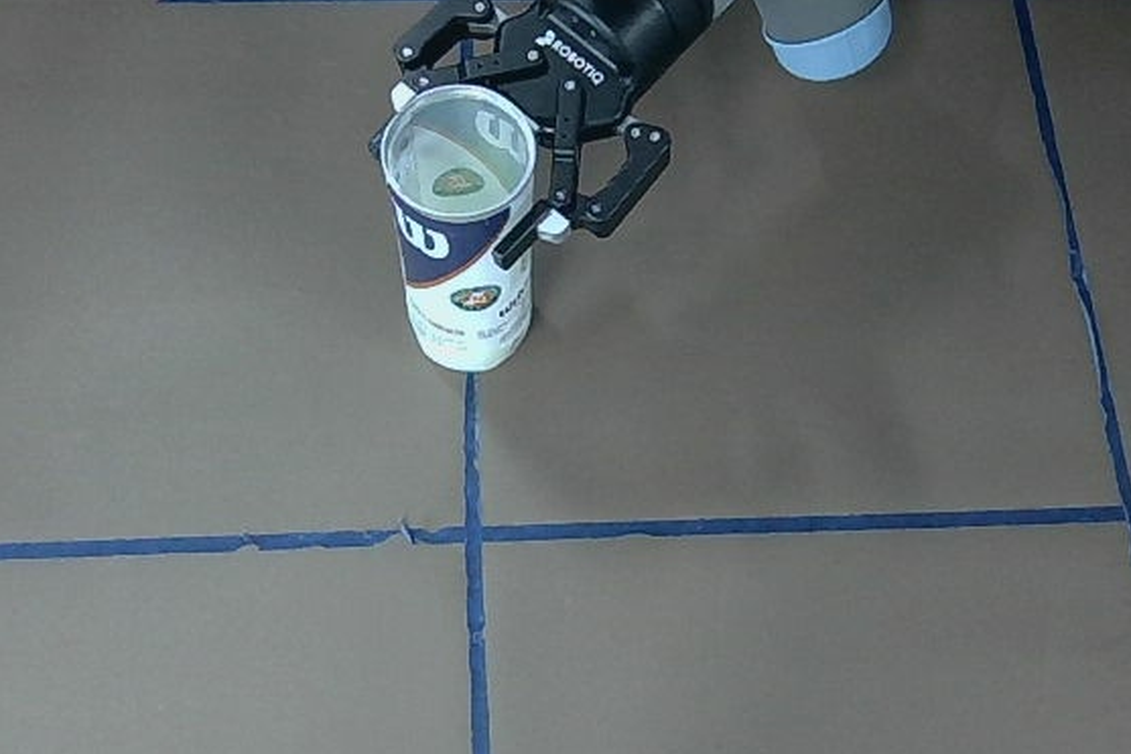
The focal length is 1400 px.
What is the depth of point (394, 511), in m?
0.838
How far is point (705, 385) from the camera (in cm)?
87.9
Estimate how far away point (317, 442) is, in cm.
85.1
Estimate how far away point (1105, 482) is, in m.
0.868
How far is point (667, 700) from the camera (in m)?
0.798
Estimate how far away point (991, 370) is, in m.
0.888
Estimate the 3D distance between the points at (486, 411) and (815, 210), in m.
0.259
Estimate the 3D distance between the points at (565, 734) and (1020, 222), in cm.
45.4
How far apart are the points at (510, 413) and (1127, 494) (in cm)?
38.4
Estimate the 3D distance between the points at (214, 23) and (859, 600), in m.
0.580
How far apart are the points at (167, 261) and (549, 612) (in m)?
0.334
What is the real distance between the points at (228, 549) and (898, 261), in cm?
46.3
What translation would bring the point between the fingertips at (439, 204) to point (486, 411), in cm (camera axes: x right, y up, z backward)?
1.5, -11.0, -15.3
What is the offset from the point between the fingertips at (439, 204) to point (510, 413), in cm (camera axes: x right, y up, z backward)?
3.0, -11.2, -15.3
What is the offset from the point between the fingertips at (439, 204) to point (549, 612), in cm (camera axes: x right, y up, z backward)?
5.4, -22.5, -10.0
